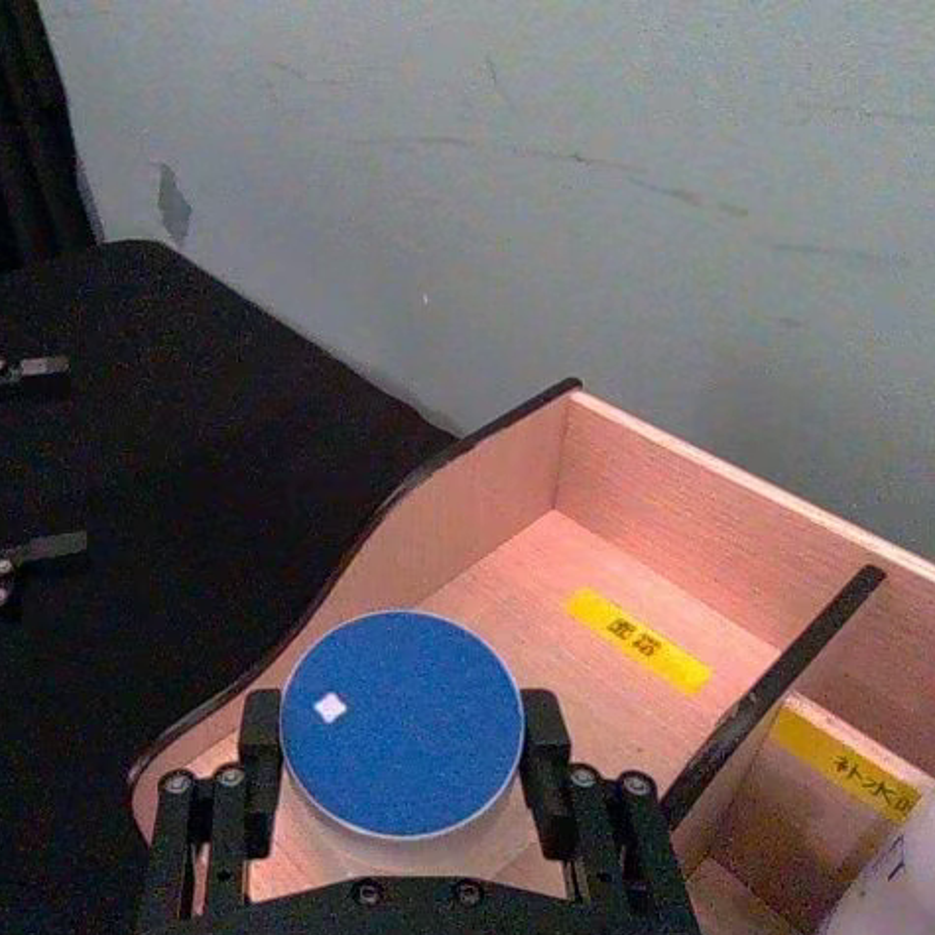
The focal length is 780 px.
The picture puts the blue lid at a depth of 14.8 cm.
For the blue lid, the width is 4.7 cm.
